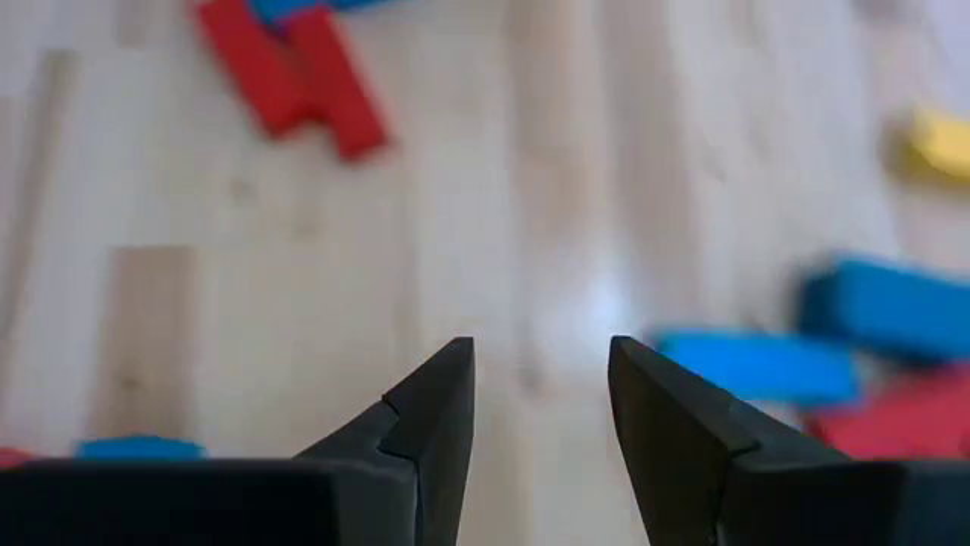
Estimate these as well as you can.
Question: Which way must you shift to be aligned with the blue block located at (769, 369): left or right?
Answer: right

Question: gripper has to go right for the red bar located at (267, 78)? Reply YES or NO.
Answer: NO.

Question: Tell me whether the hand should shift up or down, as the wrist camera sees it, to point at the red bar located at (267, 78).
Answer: up

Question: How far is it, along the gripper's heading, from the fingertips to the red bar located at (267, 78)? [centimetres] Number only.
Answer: 13.7

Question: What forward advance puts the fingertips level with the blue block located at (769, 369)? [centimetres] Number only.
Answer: 6.9

